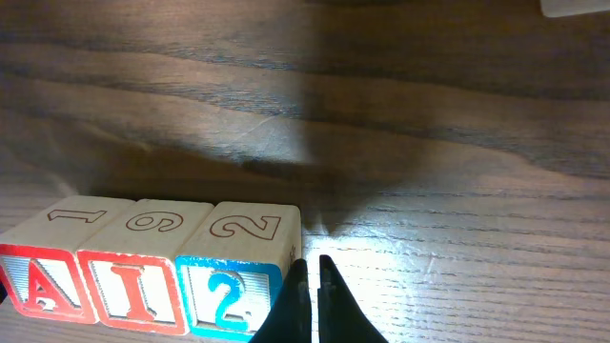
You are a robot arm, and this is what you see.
The arm's lateral step to align the jaws with the cube seen at (128, 255) is 1.9 in left.
To touch the block seen at (240, 252), the robot must shift its gripper 0.6 in left, 0.7 in up and 0.2 in back.
Seen from the hand camera, aiming at the cube seen at (128, 255) calls for a shift up.
